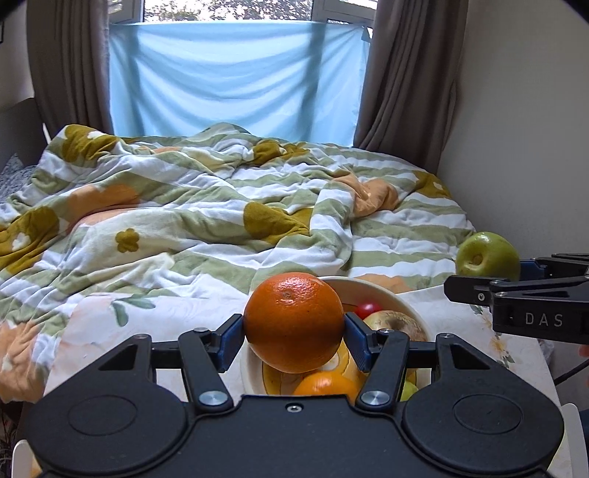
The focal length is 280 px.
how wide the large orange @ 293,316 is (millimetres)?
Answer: Roughly 50mm.
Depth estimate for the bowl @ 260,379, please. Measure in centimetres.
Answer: Somewhere near 23.2cm.
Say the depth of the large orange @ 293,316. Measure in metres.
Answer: 0.124m or so.
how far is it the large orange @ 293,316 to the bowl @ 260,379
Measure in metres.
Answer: roughly 0.140m
